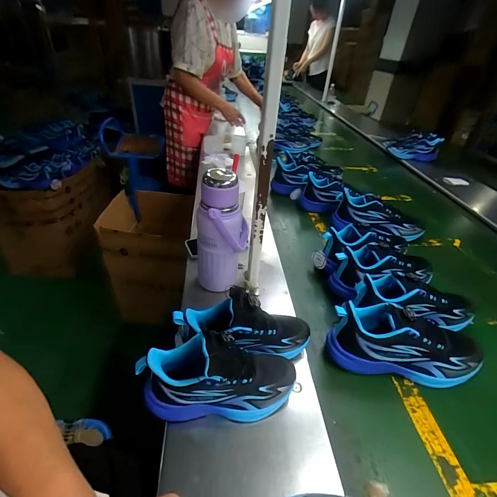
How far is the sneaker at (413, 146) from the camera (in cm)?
150.9
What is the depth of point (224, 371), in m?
0.373
